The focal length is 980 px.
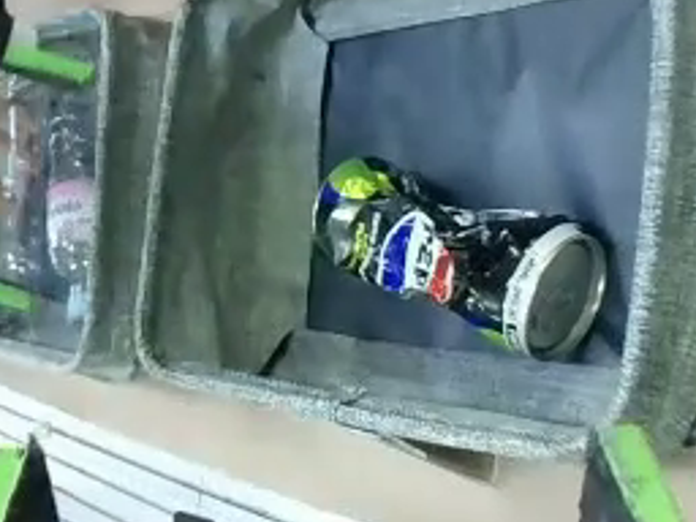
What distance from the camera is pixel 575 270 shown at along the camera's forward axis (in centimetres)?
38.0

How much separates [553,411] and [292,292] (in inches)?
7.15

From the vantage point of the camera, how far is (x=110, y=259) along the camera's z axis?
0.545 metres

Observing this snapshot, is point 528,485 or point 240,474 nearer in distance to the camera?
point 528,485

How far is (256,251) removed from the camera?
21.52 inches

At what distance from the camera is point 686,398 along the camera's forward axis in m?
0.333

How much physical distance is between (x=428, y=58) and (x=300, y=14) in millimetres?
93

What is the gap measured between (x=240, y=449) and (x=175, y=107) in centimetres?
20.4

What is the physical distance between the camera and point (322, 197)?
45.4 cm

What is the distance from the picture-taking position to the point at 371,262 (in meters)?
0.440

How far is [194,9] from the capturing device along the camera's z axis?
0.509m

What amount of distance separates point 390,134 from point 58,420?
2.079 feet

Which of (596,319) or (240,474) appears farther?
(240,474)

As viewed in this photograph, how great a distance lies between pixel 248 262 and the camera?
54.6 cm

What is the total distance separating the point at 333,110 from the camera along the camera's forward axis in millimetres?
530

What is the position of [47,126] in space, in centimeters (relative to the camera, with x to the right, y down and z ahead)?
(-23.6, -10.5, 74.6)

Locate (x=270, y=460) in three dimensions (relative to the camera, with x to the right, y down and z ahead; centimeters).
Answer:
(-4.3, 11.4, 55.1)

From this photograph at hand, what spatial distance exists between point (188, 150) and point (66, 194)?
228 mm

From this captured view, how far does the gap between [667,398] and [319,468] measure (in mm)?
238

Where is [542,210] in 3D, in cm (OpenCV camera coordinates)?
(8.6, -2.2, 42.8)
